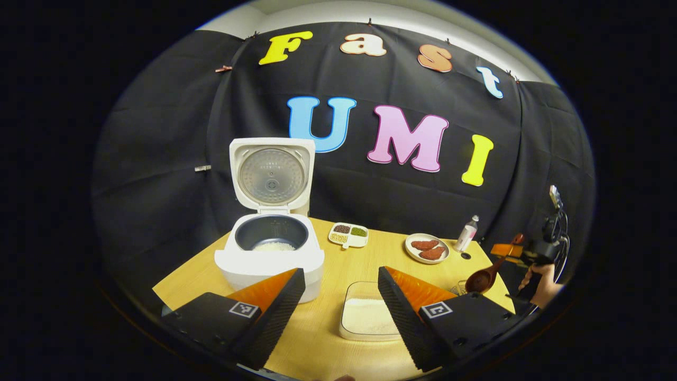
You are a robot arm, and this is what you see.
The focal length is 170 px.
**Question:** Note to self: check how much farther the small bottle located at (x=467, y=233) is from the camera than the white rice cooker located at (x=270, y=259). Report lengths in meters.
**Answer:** 0.262 m

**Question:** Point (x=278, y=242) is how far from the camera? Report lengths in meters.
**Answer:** 0.519 m

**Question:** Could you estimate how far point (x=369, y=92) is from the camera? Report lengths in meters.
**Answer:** 0.625 m

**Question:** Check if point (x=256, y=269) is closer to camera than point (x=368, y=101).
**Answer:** yes

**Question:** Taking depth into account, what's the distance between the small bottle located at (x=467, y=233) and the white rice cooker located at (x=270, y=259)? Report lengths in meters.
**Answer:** 0.709 m

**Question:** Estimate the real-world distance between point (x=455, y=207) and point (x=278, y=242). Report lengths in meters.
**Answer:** 0.802 m

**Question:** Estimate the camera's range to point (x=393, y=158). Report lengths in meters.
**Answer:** 0.706 m

